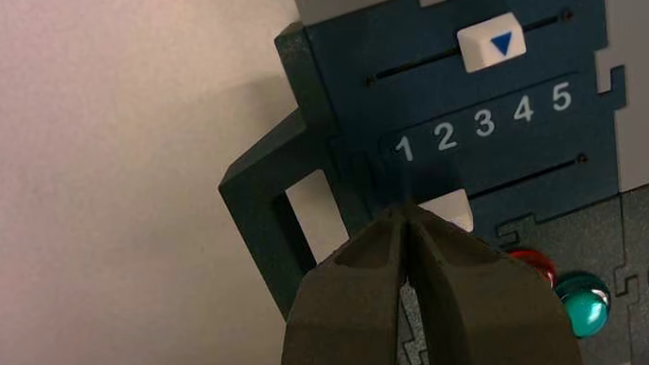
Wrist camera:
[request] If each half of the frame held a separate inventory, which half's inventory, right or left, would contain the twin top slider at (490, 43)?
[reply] right
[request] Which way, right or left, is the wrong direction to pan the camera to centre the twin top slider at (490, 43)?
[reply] left
